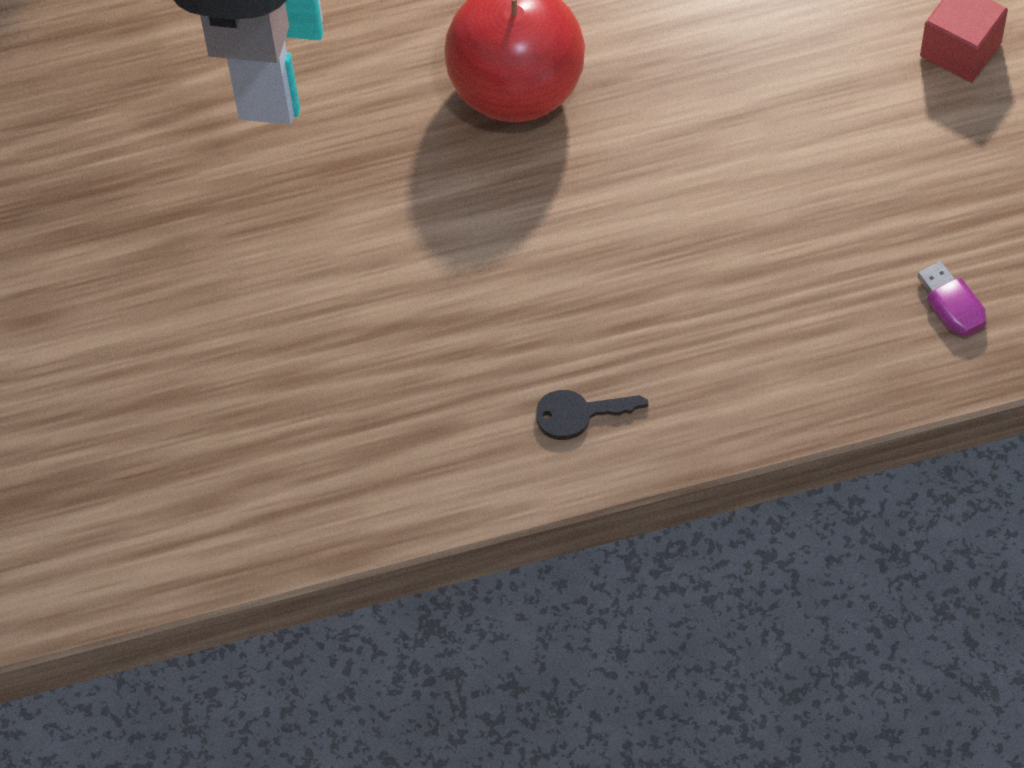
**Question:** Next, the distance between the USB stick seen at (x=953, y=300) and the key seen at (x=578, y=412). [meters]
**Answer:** 0.17

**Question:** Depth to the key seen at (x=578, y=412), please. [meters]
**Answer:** 1.51

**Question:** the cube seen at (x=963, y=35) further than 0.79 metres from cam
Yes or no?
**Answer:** Yes.

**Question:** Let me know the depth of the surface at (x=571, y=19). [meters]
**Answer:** 1.57

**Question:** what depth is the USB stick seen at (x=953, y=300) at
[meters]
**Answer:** 1.53

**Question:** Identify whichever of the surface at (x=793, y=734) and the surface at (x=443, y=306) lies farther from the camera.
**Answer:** surface at (x=793, y=734)

